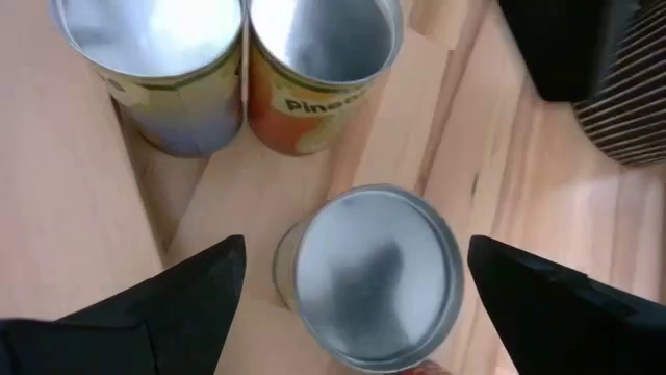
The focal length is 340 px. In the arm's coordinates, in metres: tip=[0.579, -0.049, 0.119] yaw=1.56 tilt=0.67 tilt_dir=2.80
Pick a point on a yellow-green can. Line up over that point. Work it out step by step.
Yellow-green can: at (376, 276)
Spot straight below the gripper: (352, 250)
Gap right in the image: about 0.009 m
Gap up in the image: about -0.009 m
Image right, in the arm's axes = (cos(yaw), sin(yaw)) = (cos(1.56), sin(1.56)) = (0.011, 1.000)
Image up, in the arm's axes = (-sin(yaw), cos(yaw)) = (-1.000, 0.011)
Move = gap right * image right + gap up * image up = 0.009 * (0.011, 1.000) + (-0.009) * (-1.000, 0.011) = (0.009, 0.009) m
Goal = tip + move = (0.579, -0.049) + (0.009, 0.009) = (0.588, -0.040) m
Distance to move = sqrt(0.009^2 + 0.009^2) = 0.013 m
Lined up already (within 0.02 m)? 0.013 < 0.02, so yes
